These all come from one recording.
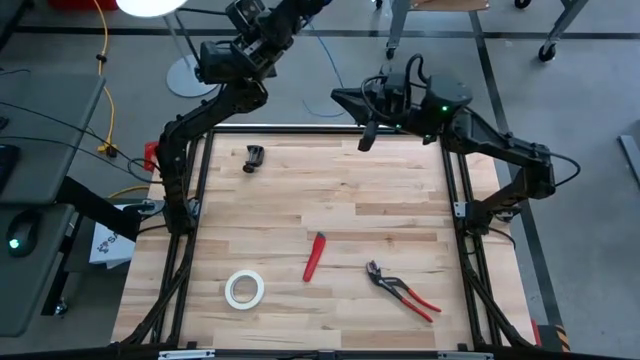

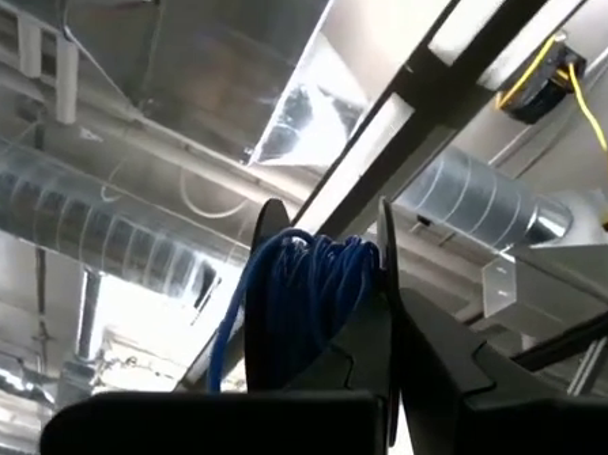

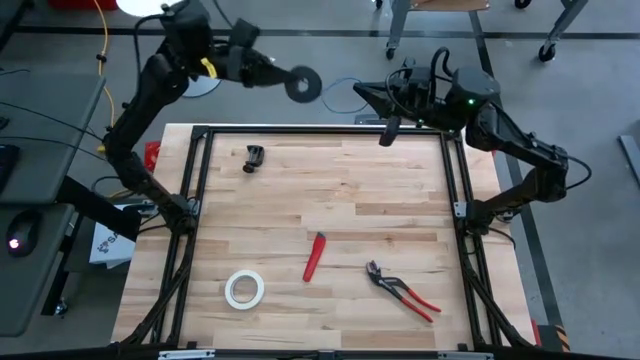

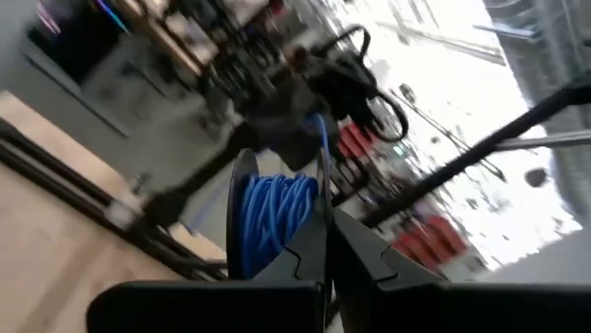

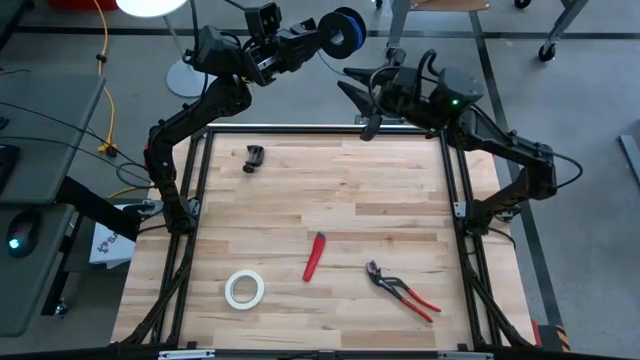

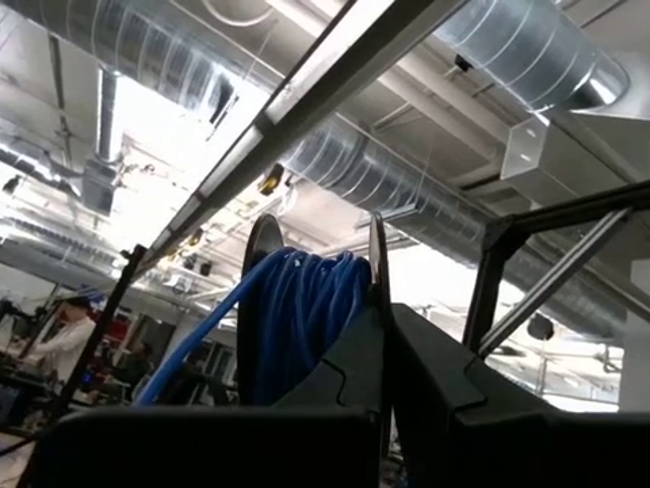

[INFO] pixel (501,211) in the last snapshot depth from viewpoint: 3.22 m
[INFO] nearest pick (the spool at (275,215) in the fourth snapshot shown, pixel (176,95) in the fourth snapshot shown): the spool at (275,215) in the fourth snapshot shown
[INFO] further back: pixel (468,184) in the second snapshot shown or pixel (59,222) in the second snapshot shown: pixel (59,222) in the second snapshot shown
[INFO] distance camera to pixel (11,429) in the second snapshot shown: 4.73 m
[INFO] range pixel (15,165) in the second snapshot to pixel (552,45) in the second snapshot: 2.45 m
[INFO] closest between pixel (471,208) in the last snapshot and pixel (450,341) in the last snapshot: pixel (450,341) in the last snapshot
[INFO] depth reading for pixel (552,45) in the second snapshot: 1.40 m
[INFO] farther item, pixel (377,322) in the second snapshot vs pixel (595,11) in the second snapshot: pixel (595,11) in the second snapshot
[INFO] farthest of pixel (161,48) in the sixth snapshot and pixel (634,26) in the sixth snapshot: pixel (161,48) in the sixth snapshot
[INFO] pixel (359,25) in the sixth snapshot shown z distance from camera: 1.17 m
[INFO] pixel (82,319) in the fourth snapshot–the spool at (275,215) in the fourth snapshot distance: 0.62 m
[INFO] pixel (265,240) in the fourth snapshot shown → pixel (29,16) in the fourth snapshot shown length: 2.88 m
